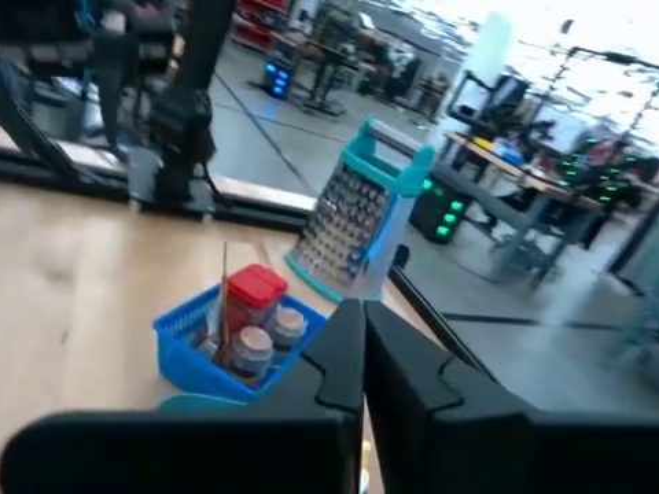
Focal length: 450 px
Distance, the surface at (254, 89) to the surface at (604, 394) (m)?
Best guess: 4.99 m.
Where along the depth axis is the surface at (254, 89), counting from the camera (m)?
5.74 m.
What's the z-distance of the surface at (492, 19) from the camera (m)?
The surface at (492, 19) sits about 4.60 m away.
